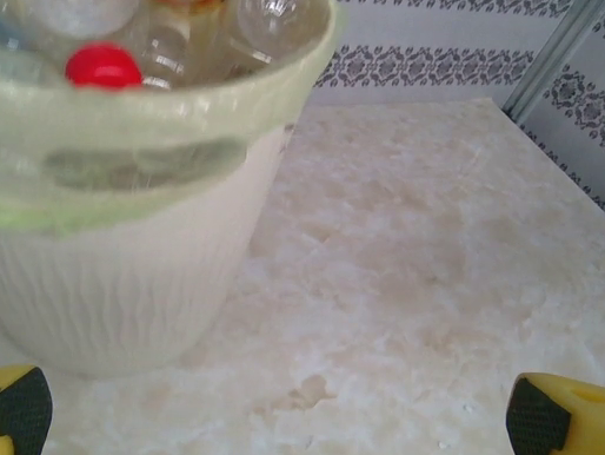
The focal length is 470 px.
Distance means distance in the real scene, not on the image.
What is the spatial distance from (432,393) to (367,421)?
0.257ft

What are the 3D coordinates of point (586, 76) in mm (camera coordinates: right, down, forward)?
(494, -263, 826)

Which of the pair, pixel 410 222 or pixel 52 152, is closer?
pixel 52 152

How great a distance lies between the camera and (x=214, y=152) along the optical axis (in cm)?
21.4

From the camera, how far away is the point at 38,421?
8.9cm

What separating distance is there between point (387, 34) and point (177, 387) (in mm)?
570

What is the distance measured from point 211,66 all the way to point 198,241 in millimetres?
101

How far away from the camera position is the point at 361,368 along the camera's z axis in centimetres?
46.0

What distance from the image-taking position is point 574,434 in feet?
0.25

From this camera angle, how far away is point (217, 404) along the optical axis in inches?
15.65

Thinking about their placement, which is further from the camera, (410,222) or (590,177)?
(590,177)

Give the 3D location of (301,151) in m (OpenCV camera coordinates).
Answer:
(-0.001, -0.108, 0.657)

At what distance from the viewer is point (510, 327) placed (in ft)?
1.79

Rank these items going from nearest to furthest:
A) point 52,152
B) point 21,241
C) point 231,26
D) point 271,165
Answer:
point 52,152, point 21,241, point 231,26, point 271,165

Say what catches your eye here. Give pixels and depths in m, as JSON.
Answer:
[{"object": "bin", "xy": [106, 278], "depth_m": 0.262}, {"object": "red cap", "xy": [102, 66], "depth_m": 0.184}]

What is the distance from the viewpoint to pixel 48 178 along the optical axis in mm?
181

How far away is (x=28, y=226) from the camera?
0.658 ft

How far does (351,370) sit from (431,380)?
0.277ft
